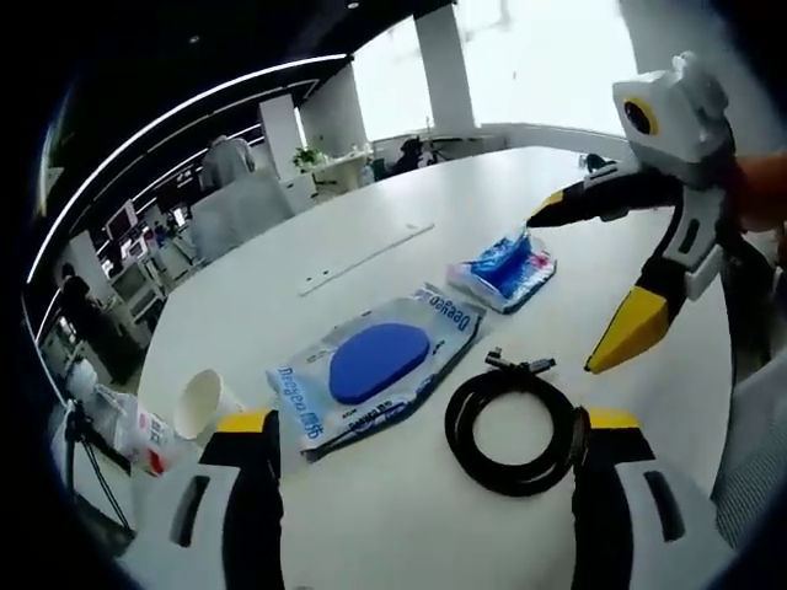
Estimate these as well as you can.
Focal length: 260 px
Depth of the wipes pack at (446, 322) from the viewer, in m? I'd say 0.271 meters.
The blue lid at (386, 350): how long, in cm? It comes to about 10.9 centimeters.
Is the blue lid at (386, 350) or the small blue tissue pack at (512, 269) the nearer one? Pretty sure it's the blue lid.
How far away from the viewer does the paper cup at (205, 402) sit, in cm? That's 15.1 centimeters.
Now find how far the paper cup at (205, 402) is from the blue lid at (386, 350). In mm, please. 182 millimeters or so.
